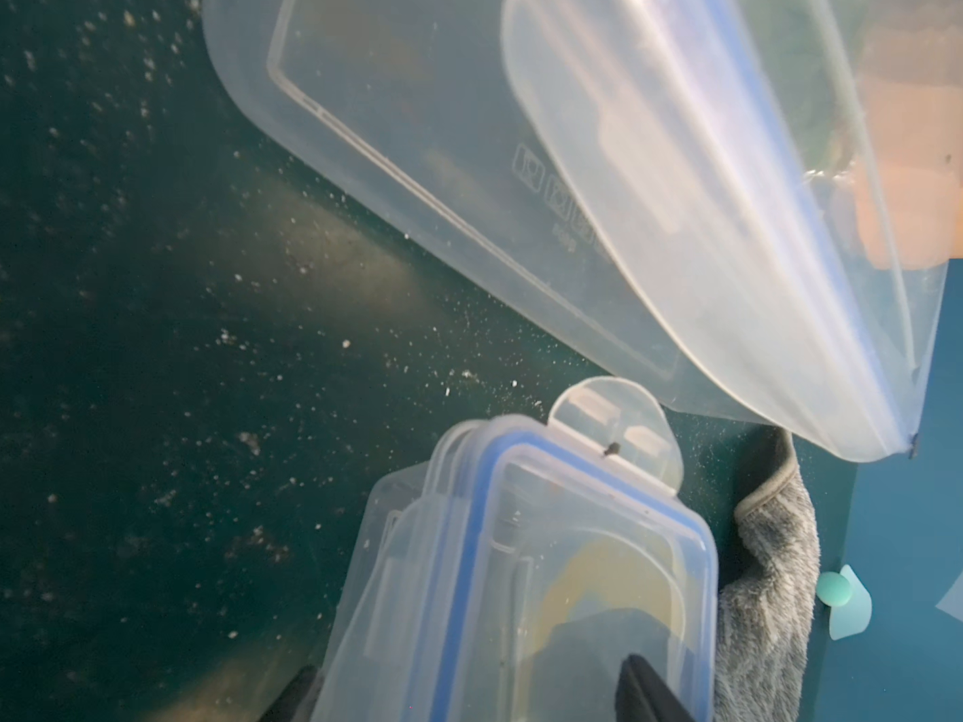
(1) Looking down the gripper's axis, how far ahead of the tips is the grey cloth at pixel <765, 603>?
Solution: 4.7 inches.
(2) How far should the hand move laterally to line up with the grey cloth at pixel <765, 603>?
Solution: Right by 6.5 inches.
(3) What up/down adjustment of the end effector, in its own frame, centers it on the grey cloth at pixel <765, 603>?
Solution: Down by 4.5 inches.
